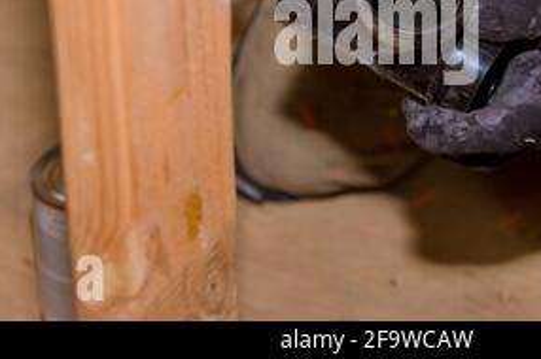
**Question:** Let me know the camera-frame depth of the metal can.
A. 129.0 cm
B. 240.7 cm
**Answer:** A

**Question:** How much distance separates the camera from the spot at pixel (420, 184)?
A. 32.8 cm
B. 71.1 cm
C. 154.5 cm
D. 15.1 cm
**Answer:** C

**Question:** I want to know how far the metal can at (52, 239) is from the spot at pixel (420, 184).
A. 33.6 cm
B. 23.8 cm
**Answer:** A

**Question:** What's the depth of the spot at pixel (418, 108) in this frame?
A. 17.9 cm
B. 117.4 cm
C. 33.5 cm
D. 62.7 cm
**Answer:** B

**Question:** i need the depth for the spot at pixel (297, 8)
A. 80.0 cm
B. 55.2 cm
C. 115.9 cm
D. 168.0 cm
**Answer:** C

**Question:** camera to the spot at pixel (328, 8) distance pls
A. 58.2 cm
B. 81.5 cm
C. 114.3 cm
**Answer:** C

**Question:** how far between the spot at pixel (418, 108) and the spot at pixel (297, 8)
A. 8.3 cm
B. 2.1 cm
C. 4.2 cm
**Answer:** A

